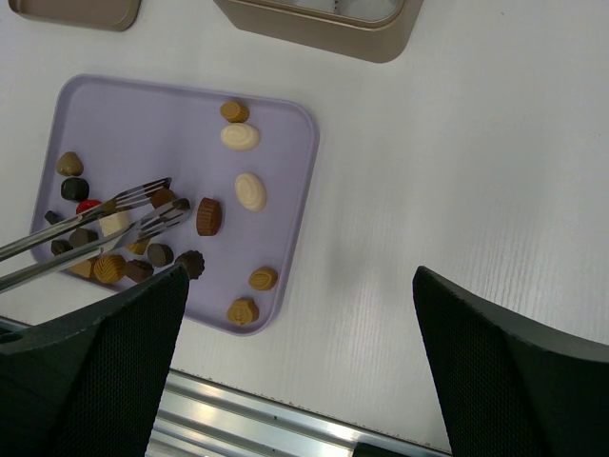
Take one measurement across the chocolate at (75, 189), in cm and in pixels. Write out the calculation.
Actual span ≈ 2.8 cm
Edges: (61, 189), (88, 189)
Span in the image = 88 − 61 = 27 px
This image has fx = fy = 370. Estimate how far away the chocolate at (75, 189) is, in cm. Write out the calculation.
Depth = focal length × actual span / span in the image = 370 × 2.8 / 27 = 38.4 cm
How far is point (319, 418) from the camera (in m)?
0.329
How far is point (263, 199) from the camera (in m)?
0.345
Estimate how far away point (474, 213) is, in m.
0.300
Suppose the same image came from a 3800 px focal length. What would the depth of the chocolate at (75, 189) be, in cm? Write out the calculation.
Depth = focal length × actual span / span in the image = 3800 × 2.8 / 27 = 394.1 cm
